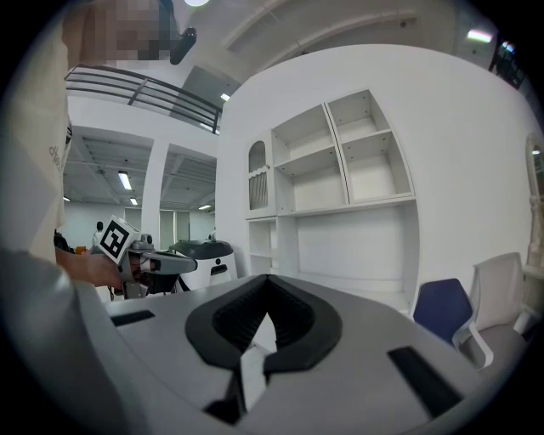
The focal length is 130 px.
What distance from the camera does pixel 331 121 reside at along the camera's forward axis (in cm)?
57.6

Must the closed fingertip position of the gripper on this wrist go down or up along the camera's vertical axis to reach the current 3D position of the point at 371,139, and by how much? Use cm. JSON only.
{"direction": "up", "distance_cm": 42.4}

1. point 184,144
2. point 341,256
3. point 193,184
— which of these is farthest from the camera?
point 193,184

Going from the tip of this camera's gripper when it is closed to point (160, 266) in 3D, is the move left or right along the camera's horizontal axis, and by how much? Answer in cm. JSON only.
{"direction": "left", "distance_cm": 18.8}

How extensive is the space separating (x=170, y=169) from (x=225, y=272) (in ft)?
8.403

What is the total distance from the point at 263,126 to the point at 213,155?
1.084 m

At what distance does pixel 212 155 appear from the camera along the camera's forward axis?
188.0 centimetres

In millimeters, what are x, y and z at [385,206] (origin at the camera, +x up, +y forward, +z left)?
(45, 523, -583)

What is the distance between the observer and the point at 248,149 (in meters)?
0.985

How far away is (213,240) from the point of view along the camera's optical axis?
3.718 ft

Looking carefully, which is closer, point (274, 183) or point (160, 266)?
point (160, 266)

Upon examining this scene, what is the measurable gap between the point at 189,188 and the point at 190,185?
12.14 inches

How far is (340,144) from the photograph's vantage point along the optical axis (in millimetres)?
551

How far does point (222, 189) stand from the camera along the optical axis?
1.731m

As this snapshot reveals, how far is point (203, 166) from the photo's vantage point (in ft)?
8.274

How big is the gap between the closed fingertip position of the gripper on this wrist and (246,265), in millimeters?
1309

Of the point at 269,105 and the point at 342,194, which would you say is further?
the point at 269,105

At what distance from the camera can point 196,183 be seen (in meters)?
3.445

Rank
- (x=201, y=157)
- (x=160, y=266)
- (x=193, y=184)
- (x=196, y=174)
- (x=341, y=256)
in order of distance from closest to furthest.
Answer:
(x=160, y=266) < (x=341, y=256) < (x=201, y=157) < (x=196, y=174) < (x=193, y=184)

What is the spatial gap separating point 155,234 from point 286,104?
80.05 inches

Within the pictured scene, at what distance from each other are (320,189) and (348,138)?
414 mm

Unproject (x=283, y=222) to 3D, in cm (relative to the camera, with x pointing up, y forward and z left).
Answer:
(-4.7, 82.1, -8.3)

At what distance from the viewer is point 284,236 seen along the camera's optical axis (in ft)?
2.667

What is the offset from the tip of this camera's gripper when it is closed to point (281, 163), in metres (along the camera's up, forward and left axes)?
(0.380, 0.674, -0.078)

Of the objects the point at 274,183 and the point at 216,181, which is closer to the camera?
the point at 274,183

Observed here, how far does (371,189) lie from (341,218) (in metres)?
0.263

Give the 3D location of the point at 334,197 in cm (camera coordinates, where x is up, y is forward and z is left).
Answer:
(11.5, 79.0, -42.1)
